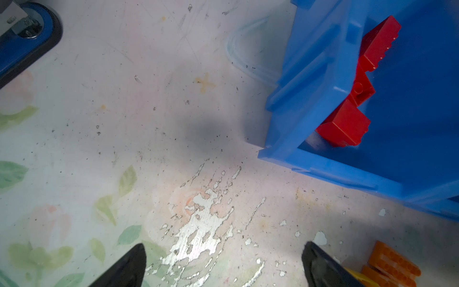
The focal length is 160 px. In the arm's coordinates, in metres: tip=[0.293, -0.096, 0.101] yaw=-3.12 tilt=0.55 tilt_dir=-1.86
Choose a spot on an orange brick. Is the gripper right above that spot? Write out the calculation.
Orange brick: at (386, 259)
Spot straight below the gripper: (209, 204)
Gap right in the image ≈ 0.225 m
Gap up in the image ≈ -0.070 m
Image right, in the arm's axes = (cos(yaw), sin(yaw)) = (cos(-3.12), sin(-3.12)) = (-1.000, -0.022)
Image up, in the arm's axes = (-sin(yaw), cos(yaw)) = (0.022, -1.000)
Move = gap right · image right + gap up · image up = 0.225 · (-1.000, -0.022) + (-0.070) · (0.022, -1.000) = (-0.227, 0.065) m
New position = tip + move = (0.293, -0.096) + (-0.227, 0.065) = (0.066, -0.031) m
Length of the move = √((-0.227)² + 0.065²) = 0.236 m
Lined up (within 0.02 m)? 0.236 ≥ 0.02, so no
